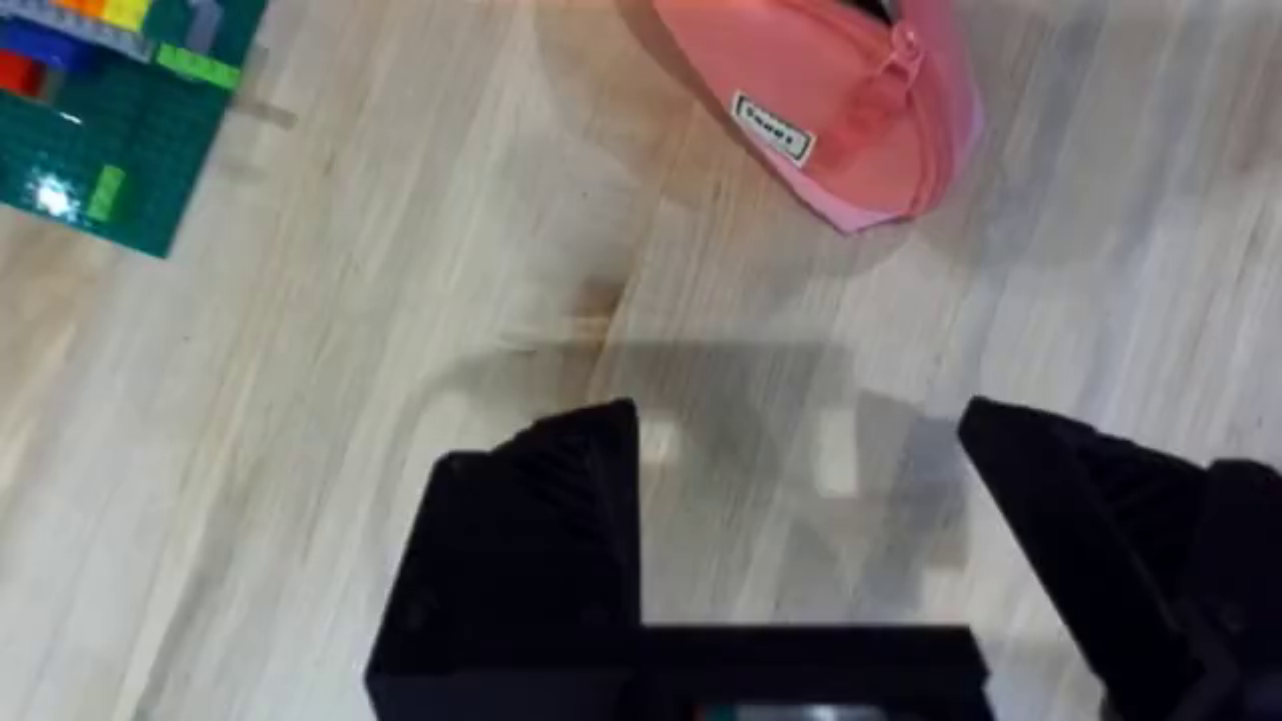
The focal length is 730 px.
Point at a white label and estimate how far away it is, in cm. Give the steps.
Pixel: (768, 127)
Edges: (732, 107), (810, 153)
Size in pixels = sqrt((810 - 732)**2 + (153 - 107)**2) = 91 px
Real size ~ 3.7 cm
Distance = focal length * real size / size in pixels = 730 * 3.7 / 91 = 29.7 cm
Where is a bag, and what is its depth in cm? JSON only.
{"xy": [838, 79], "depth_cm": 24.8}
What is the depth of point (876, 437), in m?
0.315
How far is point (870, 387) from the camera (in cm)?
31.6
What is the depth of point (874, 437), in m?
0.315
